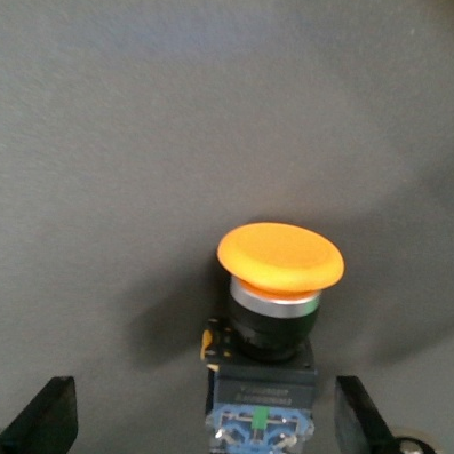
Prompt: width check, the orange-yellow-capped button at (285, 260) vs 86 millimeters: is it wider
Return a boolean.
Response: False

